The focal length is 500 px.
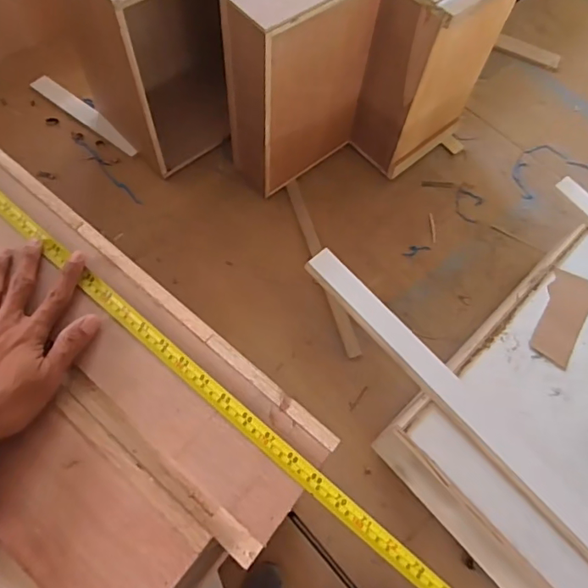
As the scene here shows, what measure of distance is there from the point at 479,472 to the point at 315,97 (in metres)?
1.042

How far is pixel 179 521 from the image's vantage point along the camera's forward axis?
413 mm

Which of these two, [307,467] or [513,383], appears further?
[513,383]

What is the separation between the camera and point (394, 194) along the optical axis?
1676mm

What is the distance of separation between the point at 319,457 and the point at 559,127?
78.10 inches

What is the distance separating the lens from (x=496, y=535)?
3.472 ft

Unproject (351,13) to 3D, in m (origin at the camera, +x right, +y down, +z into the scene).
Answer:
(0.144, -0.710, 1.172)

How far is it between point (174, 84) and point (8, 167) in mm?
1290

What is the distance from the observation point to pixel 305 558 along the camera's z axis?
125.1 cm

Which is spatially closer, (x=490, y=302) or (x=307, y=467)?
(x=307, y=467)

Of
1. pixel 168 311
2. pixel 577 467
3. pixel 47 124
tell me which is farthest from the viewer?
pixel 47 124

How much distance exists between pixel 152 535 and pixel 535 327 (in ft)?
3.572

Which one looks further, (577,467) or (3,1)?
(3,1)

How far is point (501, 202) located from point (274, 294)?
0.868 m

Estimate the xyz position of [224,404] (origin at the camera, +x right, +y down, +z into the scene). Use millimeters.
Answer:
(-60, 94, 449)

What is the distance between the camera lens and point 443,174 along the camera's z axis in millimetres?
1724

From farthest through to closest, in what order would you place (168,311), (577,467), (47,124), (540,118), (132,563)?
(540,118), (47,124), (577,467), (168,311), (132,563)

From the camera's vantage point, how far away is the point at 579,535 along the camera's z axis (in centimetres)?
108.0

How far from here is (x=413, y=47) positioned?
1.239m

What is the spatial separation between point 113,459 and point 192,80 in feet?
5.050

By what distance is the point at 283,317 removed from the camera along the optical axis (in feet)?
4.858

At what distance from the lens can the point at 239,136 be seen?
148.1cm

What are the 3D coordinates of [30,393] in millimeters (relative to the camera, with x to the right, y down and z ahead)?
(-211, 77, 417)
